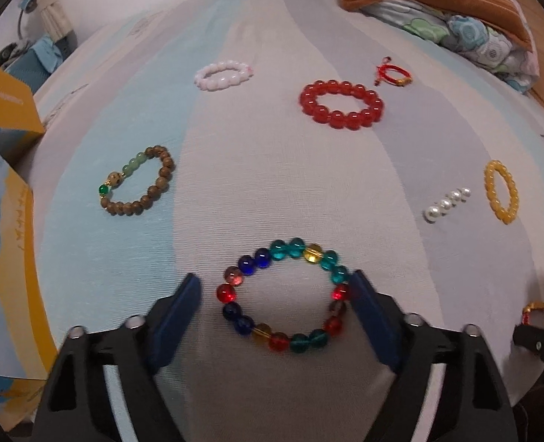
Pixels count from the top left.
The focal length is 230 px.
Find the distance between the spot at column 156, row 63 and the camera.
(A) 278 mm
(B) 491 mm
A
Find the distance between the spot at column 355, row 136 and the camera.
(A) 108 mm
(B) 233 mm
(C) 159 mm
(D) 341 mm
C
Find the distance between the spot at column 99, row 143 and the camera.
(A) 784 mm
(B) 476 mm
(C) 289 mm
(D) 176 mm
D
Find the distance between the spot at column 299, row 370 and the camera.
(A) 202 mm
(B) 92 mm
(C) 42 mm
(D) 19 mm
B
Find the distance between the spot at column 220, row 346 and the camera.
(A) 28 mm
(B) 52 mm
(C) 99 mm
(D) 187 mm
C
